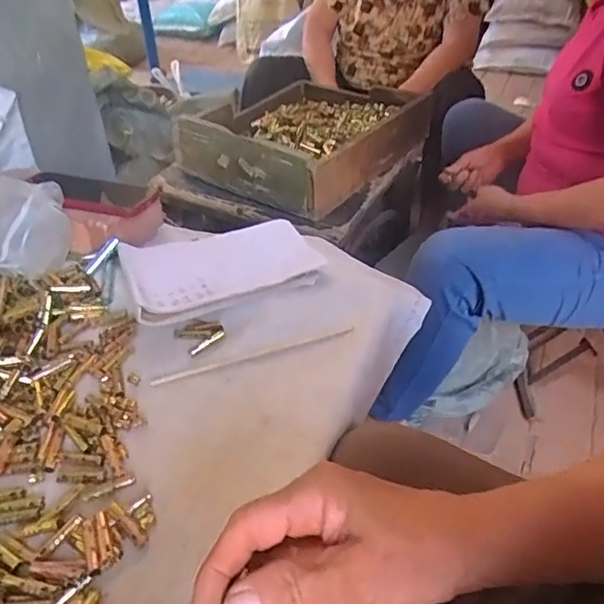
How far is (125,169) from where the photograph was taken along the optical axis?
1.34m

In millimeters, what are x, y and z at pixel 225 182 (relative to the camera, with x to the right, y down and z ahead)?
(-146, -230, 1045)

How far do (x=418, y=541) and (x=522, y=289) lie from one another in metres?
0.61

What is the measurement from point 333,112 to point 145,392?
3.123ft

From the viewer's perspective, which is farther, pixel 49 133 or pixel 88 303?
pixel 49 133

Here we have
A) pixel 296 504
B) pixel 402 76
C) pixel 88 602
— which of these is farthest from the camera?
pixel 402 76

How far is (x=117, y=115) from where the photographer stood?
52.95 inches

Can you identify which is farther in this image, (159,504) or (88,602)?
(159,504)

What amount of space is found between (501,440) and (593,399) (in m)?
0.22

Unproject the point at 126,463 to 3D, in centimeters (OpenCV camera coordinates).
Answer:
(-14.1, 12.9, 43.6)

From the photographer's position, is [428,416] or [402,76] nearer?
[428,416]

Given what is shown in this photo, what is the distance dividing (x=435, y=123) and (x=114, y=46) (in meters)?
1.99

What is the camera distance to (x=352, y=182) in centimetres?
100.3

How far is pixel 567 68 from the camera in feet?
3.22

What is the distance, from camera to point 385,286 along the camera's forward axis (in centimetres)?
61.4

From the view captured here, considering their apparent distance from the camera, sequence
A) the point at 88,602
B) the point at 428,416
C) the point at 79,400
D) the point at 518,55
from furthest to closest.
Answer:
1. the point at 518,55
2. the point at 428,416
3. the point at 79,400
4. the point at 88,602

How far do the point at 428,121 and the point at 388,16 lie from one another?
0.38 m

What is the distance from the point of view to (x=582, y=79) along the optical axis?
77.6 centimetres

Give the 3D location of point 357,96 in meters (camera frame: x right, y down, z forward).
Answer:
(0.128, -0.476, 1.262)

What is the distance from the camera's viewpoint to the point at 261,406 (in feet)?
1.50

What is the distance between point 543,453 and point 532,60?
214.8 centimetres

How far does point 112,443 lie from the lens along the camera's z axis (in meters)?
0.44

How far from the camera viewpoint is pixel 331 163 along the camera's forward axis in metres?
0.93
